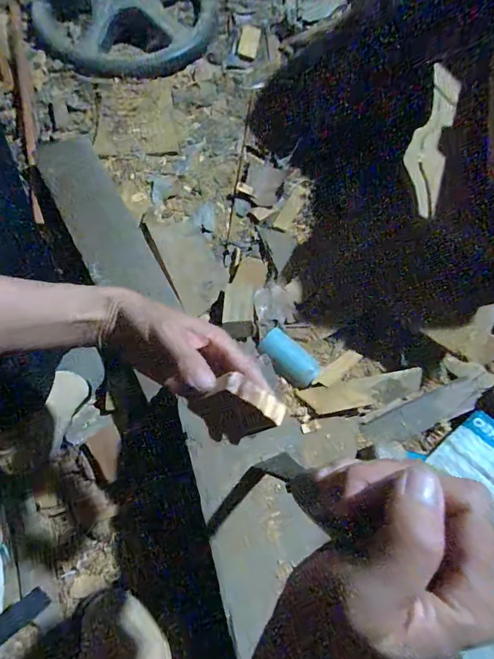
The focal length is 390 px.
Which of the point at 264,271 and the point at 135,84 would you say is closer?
the point at 264,271

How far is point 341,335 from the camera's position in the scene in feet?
2.121

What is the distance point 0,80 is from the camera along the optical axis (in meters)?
0.731

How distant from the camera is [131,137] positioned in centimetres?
72.0

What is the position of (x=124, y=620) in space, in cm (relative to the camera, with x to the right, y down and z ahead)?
(-13.1, 31.2, 42.0)

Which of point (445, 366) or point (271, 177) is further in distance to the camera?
point (271, 177)

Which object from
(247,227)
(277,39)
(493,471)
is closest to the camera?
(493,471)

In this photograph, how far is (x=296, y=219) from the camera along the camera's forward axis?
0.737m

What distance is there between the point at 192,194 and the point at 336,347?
374 millimetres

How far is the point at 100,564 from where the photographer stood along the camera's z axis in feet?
1.617

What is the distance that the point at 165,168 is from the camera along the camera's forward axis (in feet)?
2.339

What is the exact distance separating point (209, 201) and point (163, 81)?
0.966 ft

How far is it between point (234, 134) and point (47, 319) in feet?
2.063

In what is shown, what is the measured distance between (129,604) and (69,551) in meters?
0.112

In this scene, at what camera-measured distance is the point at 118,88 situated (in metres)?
0.757

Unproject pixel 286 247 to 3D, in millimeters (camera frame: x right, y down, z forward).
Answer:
(72, -148, 707)

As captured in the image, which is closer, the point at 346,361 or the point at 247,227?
the point at 346,361

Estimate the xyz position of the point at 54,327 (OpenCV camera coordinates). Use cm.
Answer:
(-14.7, -0.2, 29.9)

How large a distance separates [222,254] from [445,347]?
391mm

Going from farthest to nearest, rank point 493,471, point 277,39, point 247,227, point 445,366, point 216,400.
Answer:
point 277,39 > point 247,227 > point 445,366 > point 493,471 > point 216,400

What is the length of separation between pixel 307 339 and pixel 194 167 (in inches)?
15.10

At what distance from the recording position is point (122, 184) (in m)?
0.694

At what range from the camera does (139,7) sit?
2.597ft
